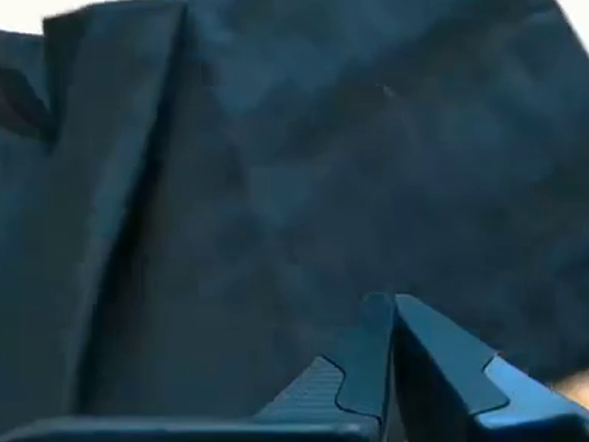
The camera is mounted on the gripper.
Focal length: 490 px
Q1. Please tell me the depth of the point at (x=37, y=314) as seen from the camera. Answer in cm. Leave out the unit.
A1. 25.6

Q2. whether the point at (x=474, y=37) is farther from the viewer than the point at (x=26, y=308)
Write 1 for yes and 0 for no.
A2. 0

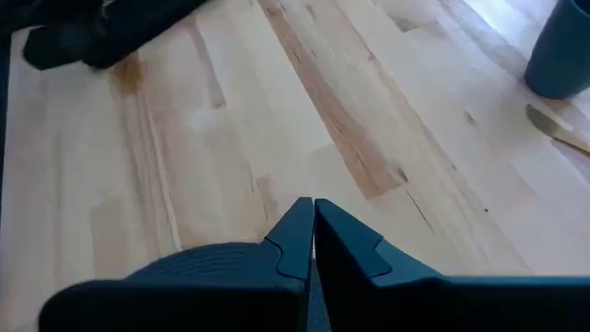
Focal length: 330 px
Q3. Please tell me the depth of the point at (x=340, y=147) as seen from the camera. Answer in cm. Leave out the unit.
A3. 34.4

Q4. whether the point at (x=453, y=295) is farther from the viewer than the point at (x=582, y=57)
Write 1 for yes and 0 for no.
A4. 0

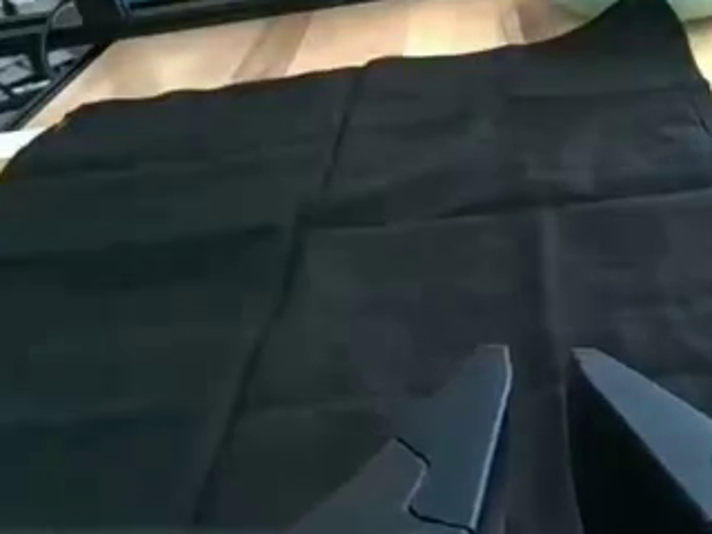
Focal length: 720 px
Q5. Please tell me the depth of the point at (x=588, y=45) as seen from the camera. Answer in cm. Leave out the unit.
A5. 49.6

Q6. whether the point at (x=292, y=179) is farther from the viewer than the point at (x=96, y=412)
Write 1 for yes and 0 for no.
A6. 1

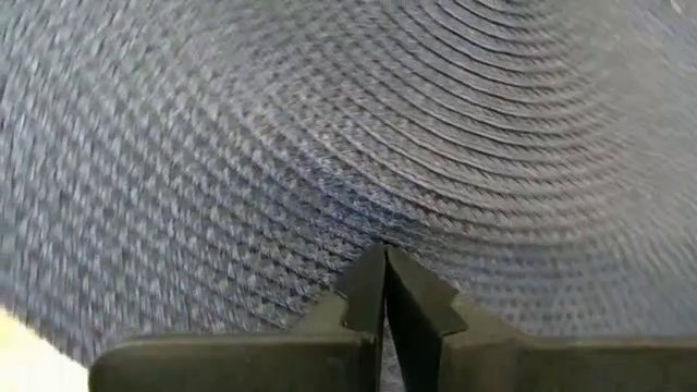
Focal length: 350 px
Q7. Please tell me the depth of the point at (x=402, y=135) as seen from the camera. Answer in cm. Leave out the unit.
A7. 11.2

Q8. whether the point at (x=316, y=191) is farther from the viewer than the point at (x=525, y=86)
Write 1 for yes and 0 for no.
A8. 0

